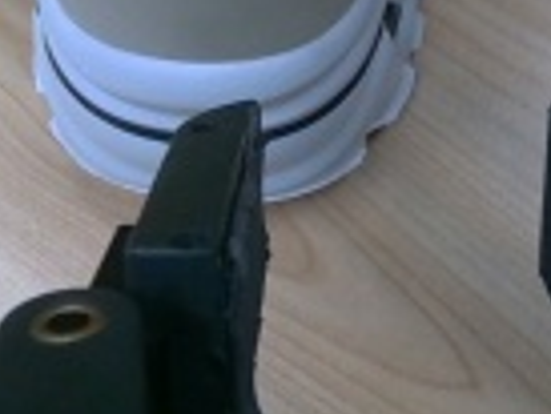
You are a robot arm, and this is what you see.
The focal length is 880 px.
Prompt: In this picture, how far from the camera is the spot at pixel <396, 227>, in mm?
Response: Maybe 185 millimeters.

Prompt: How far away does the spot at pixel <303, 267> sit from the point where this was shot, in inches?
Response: I'd say 7.3 inches.

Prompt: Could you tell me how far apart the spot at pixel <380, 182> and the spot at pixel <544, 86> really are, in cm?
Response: ~4.3 centimeters

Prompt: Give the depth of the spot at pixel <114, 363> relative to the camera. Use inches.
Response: About 2.7 inches.

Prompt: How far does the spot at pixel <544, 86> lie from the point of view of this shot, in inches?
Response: Its depth is about 7.4 inches.

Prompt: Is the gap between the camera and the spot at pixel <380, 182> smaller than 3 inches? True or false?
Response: False

